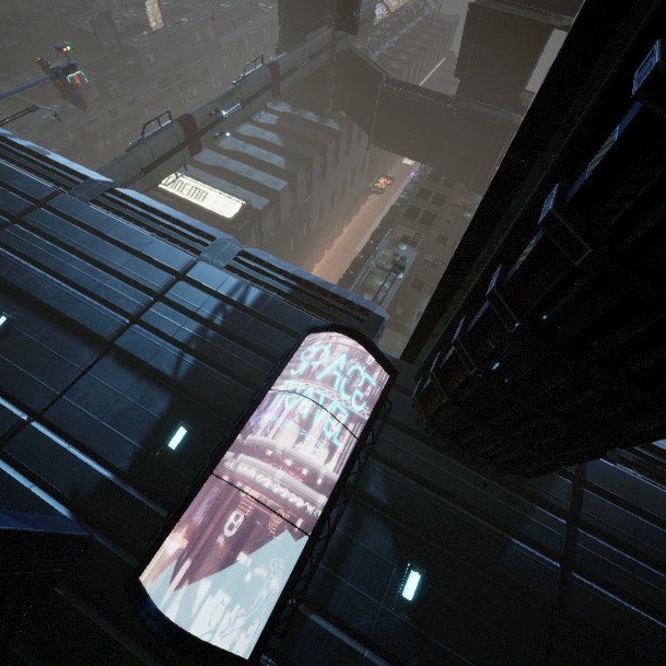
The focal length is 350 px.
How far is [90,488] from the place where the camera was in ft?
24.4

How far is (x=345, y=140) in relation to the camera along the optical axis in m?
39.0

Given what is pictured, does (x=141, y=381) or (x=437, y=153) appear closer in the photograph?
(x=141, y=381)

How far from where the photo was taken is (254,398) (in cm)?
880

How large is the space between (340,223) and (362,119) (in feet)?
59.6

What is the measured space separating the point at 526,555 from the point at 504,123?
29556mm

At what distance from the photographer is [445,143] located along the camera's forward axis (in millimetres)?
30268

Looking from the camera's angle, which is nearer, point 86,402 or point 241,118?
point 86,402

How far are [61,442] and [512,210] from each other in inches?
405

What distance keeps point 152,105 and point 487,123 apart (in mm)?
42901

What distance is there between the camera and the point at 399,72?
46575 millimetres

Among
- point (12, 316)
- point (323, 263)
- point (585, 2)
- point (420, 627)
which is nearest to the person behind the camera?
point (585, 2)

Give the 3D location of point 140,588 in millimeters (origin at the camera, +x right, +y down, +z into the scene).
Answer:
(-3357, 4459, 6060)

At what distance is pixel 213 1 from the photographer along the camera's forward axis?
199 ft

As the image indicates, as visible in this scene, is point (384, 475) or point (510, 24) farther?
point (510, 24)

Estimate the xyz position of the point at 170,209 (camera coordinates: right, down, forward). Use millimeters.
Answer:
(-6307, -4788, 13475)

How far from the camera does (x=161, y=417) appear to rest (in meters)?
8.57

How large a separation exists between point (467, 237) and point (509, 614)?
24.6ft

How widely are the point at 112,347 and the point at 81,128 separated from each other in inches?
1747

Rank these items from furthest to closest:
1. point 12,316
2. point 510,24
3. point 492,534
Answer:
point 510,24
point 12,316
point 492,534

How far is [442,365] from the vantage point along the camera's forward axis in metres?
7.03

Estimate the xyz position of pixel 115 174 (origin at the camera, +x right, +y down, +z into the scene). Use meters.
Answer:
(-11.03, -8.04, 17.62)

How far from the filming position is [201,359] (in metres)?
9.42
